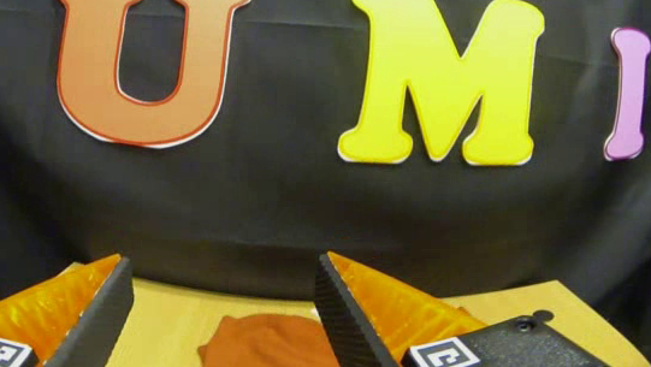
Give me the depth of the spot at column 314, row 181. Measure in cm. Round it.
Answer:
Approximately 48 cm.
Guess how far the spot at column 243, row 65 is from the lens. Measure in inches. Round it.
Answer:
Approximately 17 in.
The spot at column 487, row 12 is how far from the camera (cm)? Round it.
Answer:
Approximately 45 cm.
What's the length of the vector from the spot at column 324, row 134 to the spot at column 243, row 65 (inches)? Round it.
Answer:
Approximately 5 in.
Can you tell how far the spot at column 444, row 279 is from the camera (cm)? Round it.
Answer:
Approximately 58 cm.
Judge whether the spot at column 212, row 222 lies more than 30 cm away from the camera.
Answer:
Yes.
